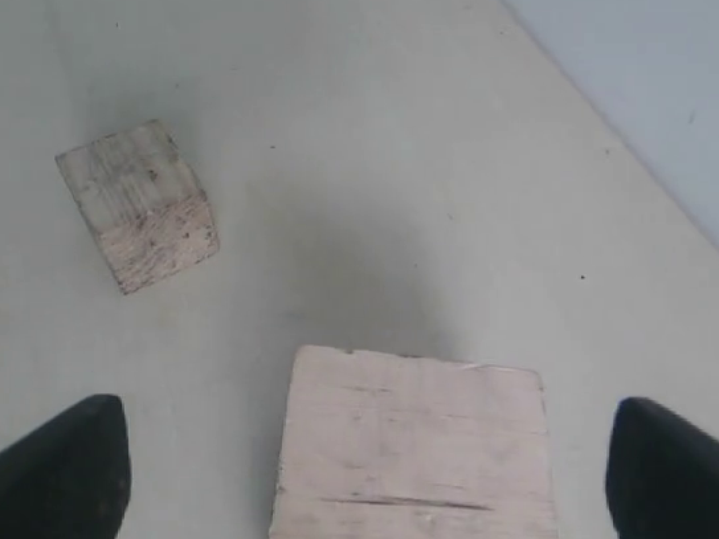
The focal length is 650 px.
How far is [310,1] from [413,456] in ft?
1.105

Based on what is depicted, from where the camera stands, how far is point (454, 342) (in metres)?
0.303

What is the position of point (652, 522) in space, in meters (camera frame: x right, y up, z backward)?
(0.047, -0.040, -0.105)

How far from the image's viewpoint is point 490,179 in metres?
0.358

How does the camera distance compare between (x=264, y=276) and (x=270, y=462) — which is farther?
(x=264, y=276)

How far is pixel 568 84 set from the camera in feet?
1.323

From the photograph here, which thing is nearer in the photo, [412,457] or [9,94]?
[412,457]

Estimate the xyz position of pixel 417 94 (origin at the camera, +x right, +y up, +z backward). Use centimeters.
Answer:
(3.5, 10.5, -39.0)

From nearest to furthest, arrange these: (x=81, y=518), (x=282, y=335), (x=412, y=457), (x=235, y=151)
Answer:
(x=81, y=518) → (x=412, y=457) → (x=282, y=335) → (x=235, y=151)

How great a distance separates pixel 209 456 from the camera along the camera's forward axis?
0.883 feet

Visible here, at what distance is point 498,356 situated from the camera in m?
0.301

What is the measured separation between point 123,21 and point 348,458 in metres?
0.337

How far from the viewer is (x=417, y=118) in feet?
1.246

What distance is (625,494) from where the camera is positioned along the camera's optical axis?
113 mm

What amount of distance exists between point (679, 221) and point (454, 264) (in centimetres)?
12.8

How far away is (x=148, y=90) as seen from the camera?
38.1 cm

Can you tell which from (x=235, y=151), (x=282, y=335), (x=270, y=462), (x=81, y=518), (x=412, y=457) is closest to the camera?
(x=81, y=518)

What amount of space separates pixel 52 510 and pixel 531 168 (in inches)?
12.50

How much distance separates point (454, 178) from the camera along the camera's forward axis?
35.7cm

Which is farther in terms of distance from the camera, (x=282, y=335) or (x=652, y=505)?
(x=282, y=335)

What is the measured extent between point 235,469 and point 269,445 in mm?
16

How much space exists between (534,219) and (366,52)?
0.154 metres

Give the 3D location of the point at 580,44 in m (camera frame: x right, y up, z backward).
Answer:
(0.133, 0.136, -0.393)
